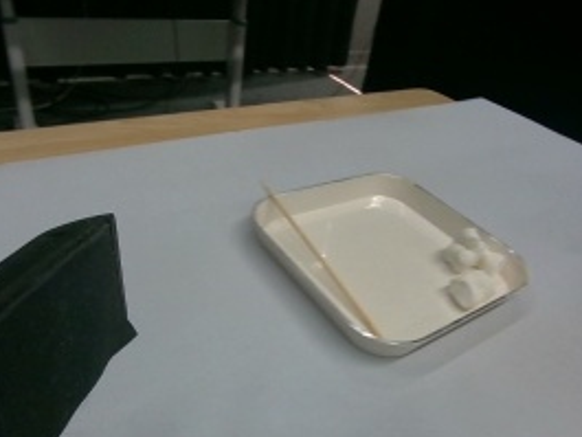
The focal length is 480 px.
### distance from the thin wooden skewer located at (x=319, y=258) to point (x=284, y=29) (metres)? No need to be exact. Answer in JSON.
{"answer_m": 2.23}

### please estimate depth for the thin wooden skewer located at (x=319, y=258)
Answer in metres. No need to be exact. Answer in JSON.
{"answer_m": 0.32}

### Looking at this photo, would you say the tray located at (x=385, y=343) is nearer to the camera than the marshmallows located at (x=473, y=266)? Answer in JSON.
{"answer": true}

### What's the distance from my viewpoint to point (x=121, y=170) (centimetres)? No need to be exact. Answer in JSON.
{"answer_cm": 38}

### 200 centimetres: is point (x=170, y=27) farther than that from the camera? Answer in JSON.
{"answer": false}

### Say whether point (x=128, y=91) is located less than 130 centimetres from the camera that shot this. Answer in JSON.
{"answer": false}

